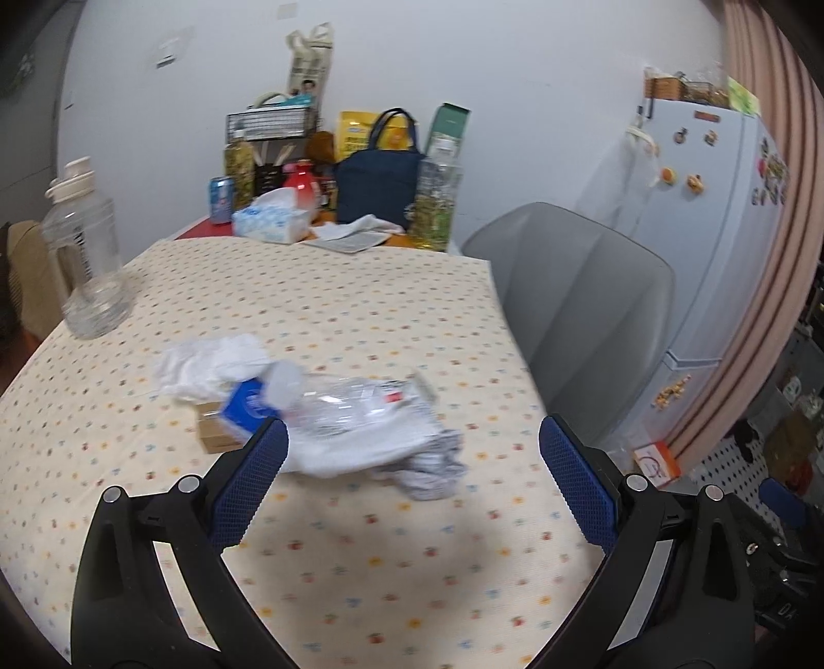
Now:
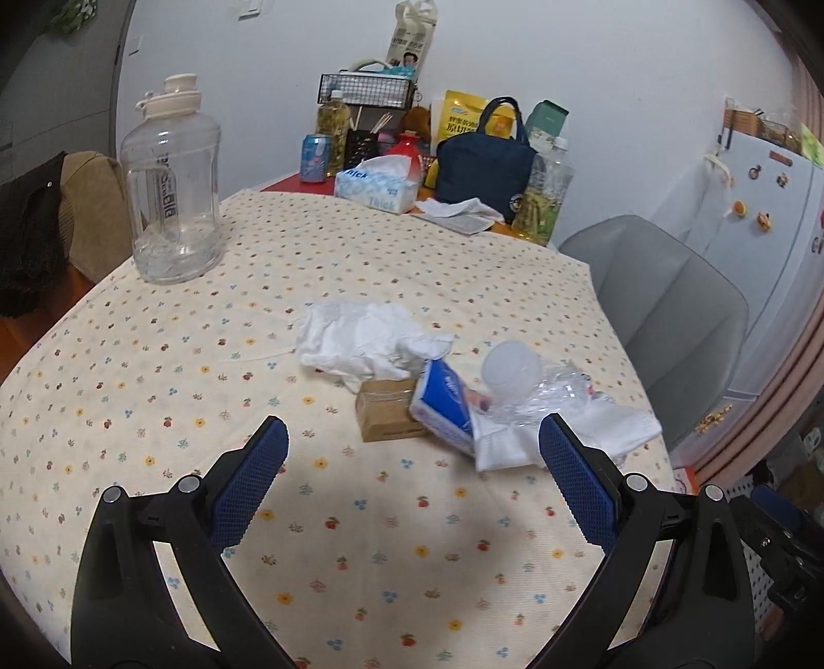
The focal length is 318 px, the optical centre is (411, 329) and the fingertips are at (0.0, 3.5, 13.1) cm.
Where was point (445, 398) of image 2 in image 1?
[244, 414]
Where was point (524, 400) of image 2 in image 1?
[315, 412]
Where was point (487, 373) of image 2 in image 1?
[279, 390]
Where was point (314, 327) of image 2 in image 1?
[172, 363]
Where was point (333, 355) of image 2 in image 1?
[181, 385]
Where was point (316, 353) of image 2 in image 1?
[173, 384]
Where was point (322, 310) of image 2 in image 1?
[179, 349]
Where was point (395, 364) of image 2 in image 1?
[220, 388]
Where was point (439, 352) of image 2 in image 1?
[248, 374]
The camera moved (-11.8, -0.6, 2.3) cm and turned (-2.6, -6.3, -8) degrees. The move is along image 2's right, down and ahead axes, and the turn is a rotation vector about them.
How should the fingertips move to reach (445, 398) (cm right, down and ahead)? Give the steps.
Same point in image 1: (244, 414)
Lens distortion: too large to triangulate
Estimated depth ≈ 18.0 cm
Right of the camera = (x - centre x) × depth / focal length = (445 - 411) × 18.0 / 318 = 1.9 cm
Down from the camera = (y - centre y) × depth / focal length = (398 - 329) × 18.0 / 318 = 3.9 cm
From the fingertips = (right, down, depth) - fingertips = (1.9, 3.9, 18.0) - (0.0, 3.5, 13.1) = (1.9, 0.4, 4.9) cm
Between the fingers? no
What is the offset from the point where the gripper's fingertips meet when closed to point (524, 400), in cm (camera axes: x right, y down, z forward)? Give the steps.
Same point in image 1: (315, 412)
Lens distortion: too large to triangulate
Estimated depth ≈ 16.5 cm
Right of the camera ≈ 6.2 cm
Down from the camera ≈ 3.9 cm
From the fingertips = (right, down, depth) - fingertips = (6.2, 3.9, 16.5) - (0.0, 3.5, 13.1) = (6.2, 0.4, 3.4) cm
Between the fingers? no
